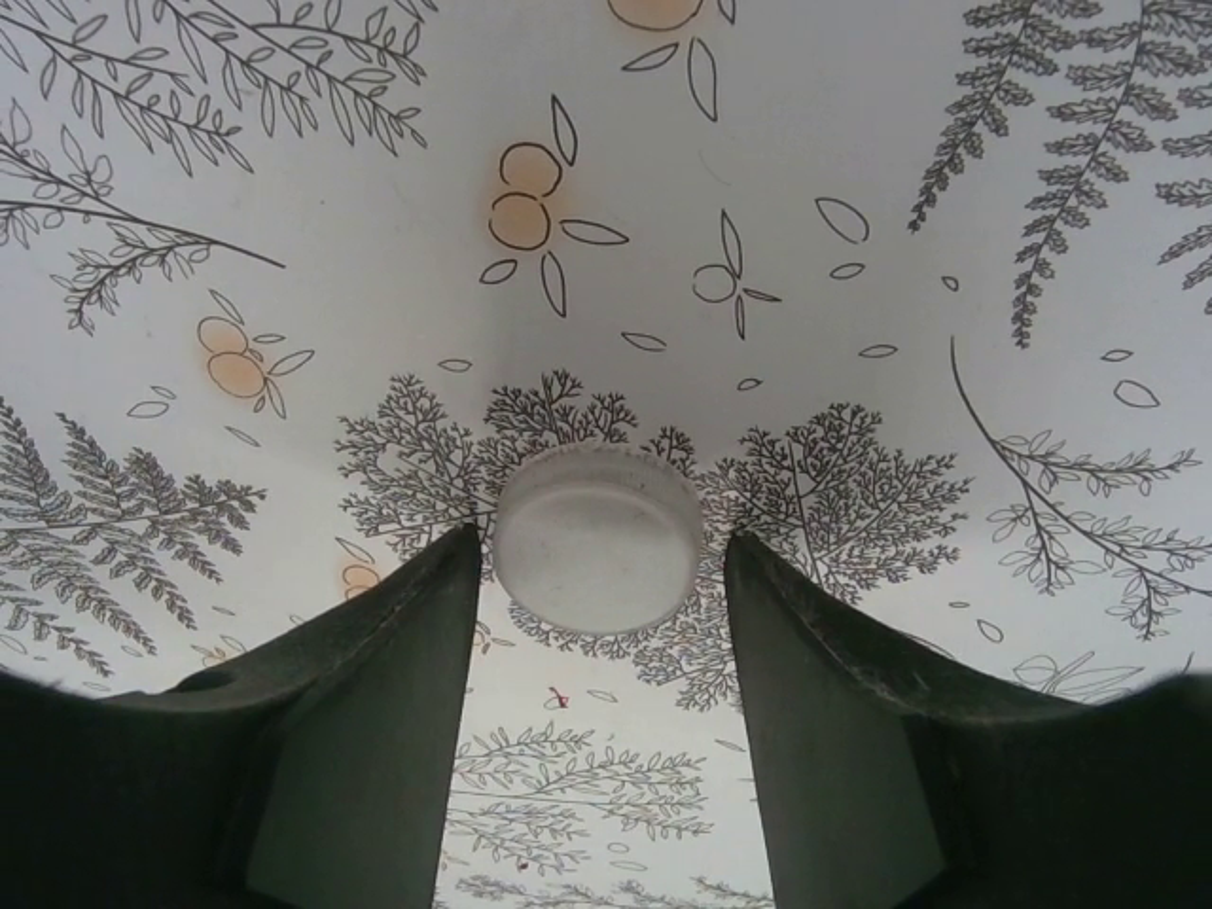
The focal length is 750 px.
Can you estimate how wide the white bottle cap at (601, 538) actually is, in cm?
3.8 cm

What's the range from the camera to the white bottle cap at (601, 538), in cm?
13.6 cm

